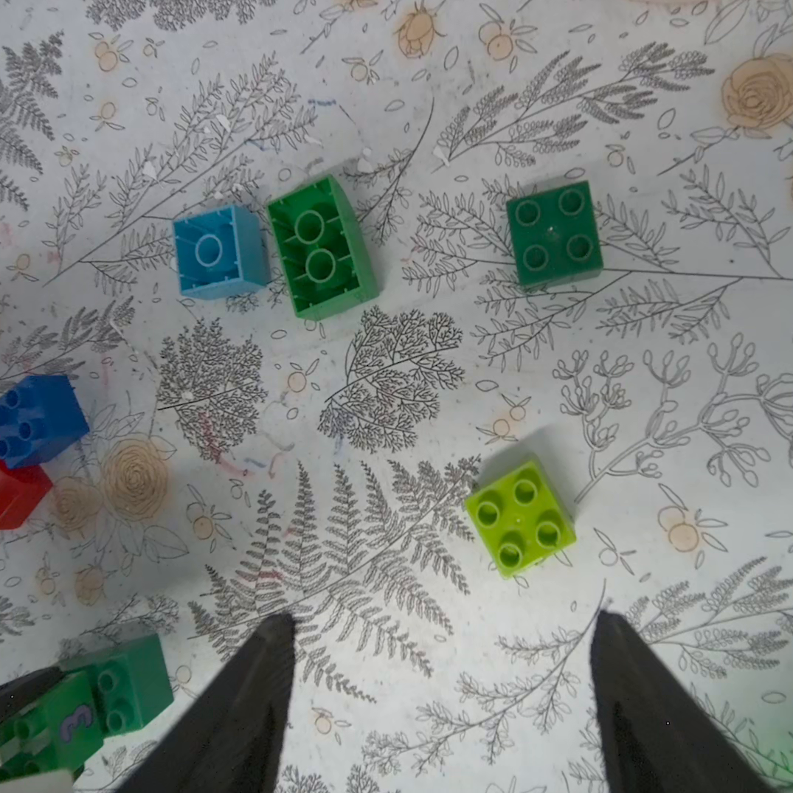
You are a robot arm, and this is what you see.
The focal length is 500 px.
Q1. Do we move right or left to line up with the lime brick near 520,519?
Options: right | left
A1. right

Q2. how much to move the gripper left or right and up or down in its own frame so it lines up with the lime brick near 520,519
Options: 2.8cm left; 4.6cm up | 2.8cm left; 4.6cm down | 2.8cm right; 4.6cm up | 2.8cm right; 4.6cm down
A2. 2.8cm right; 4.6cm down

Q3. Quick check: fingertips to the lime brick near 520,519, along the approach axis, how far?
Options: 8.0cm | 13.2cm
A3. 8.0cm

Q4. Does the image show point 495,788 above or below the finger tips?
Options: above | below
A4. below

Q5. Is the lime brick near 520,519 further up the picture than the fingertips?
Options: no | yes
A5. yes

